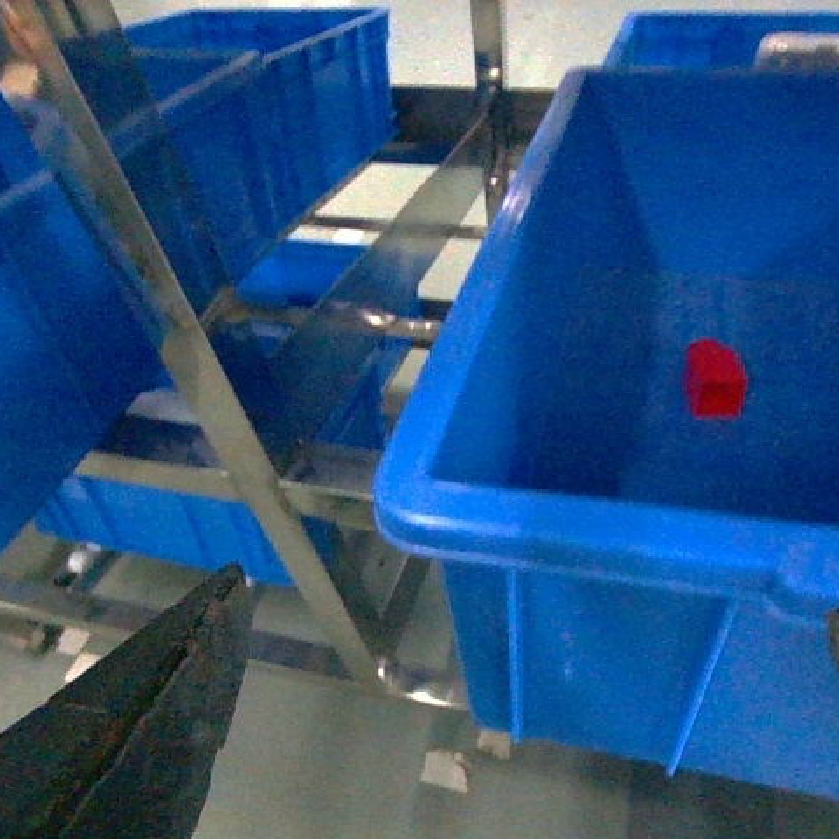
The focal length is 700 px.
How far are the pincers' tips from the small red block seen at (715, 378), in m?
Estimated at 0.40 metres.

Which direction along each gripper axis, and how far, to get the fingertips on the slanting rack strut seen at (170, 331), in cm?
You'd move 17 centimetres to the left, 7 centimetres down and 26 centimetres forward.

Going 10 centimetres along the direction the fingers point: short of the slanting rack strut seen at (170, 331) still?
yes

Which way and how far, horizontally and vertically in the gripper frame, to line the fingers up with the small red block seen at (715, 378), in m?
The in-plane displacement from the gripper axis to the small red block seen at (715, 378) amounts to 0.14 metres to the right and 0.13 metres down.

